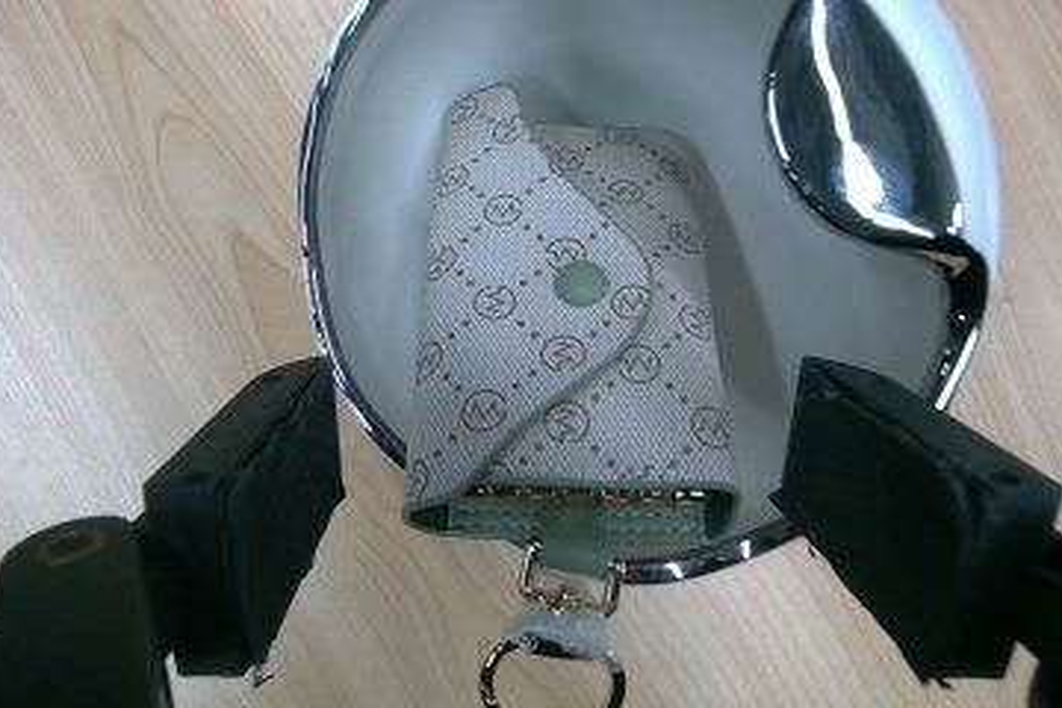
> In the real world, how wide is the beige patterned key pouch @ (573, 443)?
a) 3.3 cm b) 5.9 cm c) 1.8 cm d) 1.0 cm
b)
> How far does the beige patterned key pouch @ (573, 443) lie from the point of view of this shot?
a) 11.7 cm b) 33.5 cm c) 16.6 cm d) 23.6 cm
a)
